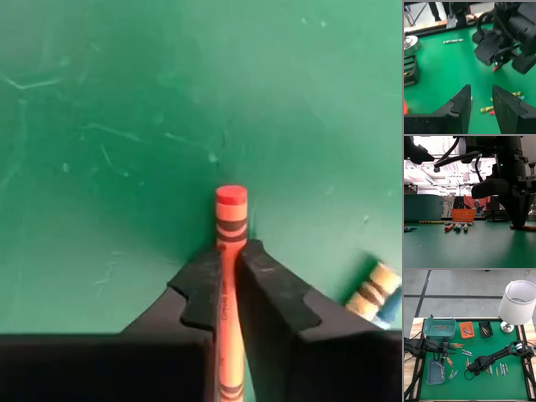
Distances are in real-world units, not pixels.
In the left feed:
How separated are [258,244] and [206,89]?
1.71 inches

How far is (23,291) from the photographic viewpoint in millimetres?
98

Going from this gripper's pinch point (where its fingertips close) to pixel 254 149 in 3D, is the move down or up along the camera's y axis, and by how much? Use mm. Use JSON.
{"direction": "up", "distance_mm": 31}

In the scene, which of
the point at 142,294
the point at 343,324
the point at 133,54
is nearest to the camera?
the point at 343,324

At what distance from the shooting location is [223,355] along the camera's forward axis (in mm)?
110

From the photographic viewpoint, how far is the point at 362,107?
3.75 inches

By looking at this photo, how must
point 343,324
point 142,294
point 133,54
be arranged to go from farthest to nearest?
point 142,294 > point 133,54 > point 343,324

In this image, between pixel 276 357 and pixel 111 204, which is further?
pixel 111 204

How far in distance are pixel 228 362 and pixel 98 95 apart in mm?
85

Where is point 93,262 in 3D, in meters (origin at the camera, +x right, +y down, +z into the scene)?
(-0.029, 0.016, 0.098)

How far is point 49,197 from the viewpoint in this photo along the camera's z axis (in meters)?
0.090

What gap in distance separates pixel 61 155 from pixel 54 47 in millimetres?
24

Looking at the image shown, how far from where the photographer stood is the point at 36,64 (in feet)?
0.262

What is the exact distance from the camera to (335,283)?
11.3 centimetres

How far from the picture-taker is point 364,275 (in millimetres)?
114

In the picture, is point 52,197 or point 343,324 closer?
point 343,324

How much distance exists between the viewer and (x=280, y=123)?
9.3cm

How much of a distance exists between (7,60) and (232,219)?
6.4cm

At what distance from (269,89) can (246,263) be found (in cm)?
4.3

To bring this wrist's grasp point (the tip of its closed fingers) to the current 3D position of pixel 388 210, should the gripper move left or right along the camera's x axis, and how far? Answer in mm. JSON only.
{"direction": "right", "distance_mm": 45}

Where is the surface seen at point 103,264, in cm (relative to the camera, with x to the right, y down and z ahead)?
(-2.6, 1.7, 9.9)

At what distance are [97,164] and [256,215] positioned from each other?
0.145 ft

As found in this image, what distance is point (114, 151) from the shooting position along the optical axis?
8.9 centimetres

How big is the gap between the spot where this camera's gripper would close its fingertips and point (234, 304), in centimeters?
1.3

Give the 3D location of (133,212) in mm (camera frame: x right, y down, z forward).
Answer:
(-18, 3, 95)

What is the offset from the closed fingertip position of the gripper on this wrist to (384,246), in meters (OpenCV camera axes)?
(0.046, -0.004, 0.002)
